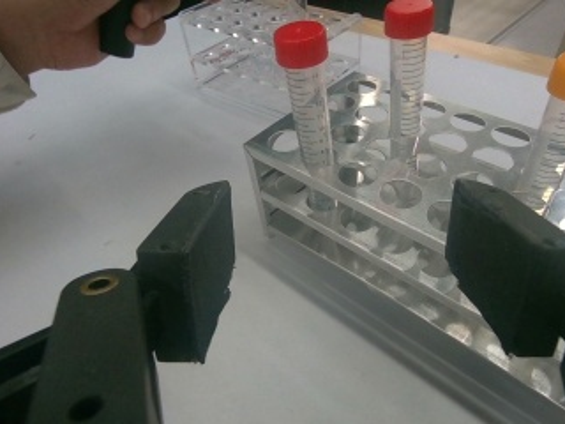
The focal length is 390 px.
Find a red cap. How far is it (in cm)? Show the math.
Position in the image: (299, 39)
Edges: (274, 45), (325, 45)
Apparent span = 325 − 274 = 51 px
Real span ≈ 2.0 cm
Distance from the camera = focal length × real span ÷ apparent span = 390 × 2.0 ÷ 51 = 15.3 cm
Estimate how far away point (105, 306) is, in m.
0.063
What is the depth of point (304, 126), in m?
0.174
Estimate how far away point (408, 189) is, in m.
0.175
